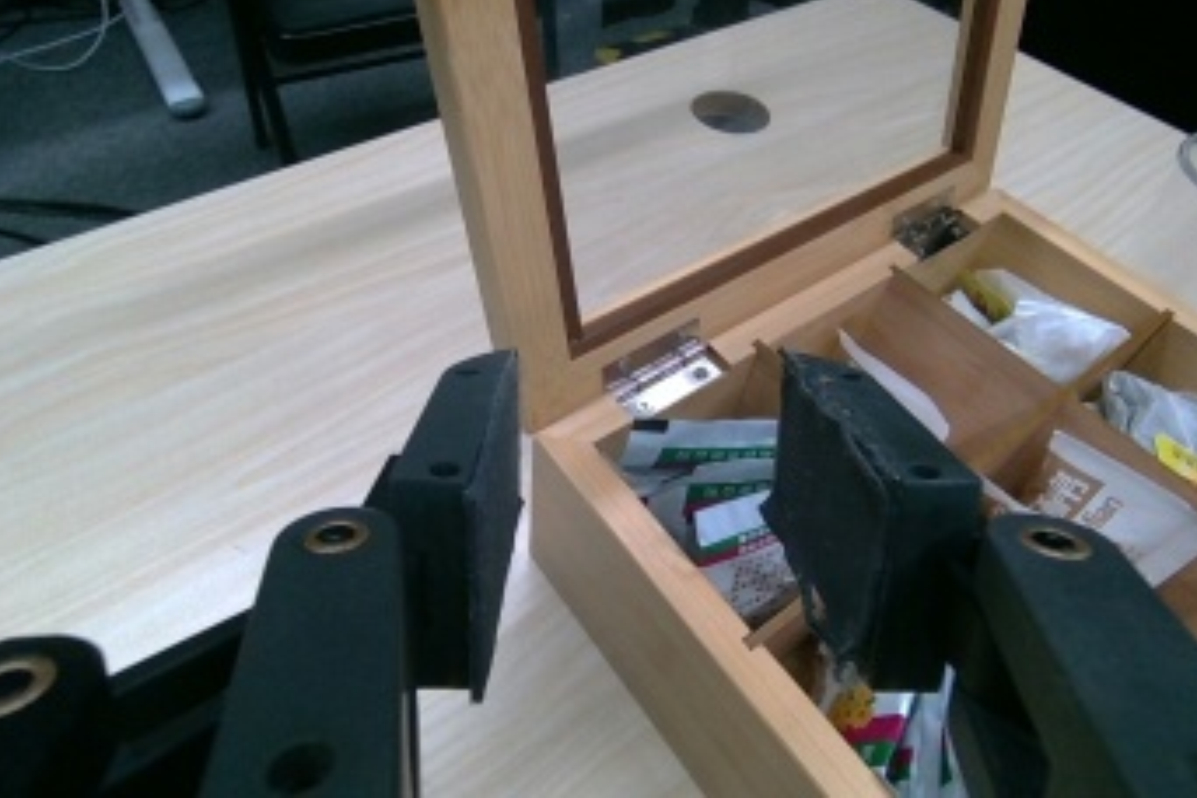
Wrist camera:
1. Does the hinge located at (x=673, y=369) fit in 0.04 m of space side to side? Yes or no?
yes
